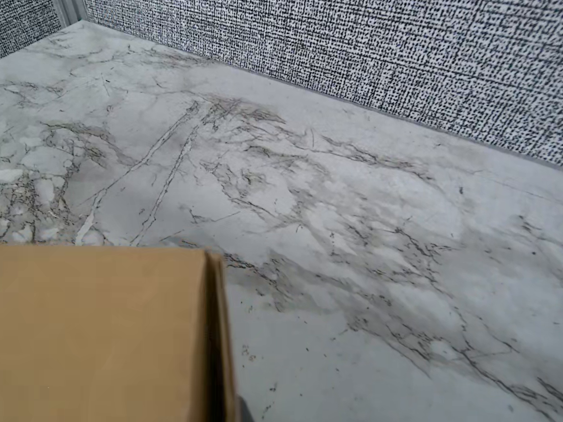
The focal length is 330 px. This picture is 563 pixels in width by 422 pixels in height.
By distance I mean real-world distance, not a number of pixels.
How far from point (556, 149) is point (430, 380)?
265 millimetres

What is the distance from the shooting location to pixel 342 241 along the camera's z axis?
0.855ft

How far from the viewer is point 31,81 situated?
0.380 m

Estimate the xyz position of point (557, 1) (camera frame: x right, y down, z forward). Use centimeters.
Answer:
(20.4, -14.9, 31.6)

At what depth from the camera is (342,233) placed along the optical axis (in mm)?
266

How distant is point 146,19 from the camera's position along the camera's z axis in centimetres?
49.9

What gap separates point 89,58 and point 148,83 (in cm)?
12.4

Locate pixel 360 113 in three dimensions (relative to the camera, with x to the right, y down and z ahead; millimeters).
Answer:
(75, -94, 371)

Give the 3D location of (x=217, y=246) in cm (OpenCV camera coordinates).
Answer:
(-5.1, 2.5, 24.5)

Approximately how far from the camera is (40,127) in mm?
320

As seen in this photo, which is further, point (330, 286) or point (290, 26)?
point (290, 26)

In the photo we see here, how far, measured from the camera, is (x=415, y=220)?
28.2 centimetres

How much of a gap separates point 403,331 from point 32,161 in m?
0.350

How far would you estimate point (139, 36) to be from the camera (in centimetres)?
52.0

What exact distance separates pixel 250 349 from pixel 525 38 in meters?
0.333

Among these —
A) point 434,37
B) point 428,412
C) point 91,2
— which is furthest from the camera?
point 91,2

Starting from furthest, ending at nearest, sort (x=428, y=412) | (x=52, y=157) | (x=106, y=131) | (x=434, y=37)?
(x=434, y=37) → (x=106, y=131) → (x=52, y=157) → (x=428, y=412)

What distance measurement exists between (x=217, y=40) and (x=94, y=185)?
0.288 metres

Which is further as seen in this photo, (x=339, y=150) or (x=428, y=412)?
(x=339, y=150)

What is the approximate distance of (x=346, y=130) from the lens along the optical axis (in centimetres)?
35.2

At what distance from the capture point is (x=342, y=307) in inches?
8.89

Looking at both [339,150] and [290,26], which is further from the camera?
[290,26]

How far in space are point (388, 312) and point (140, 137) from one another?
0.884ft
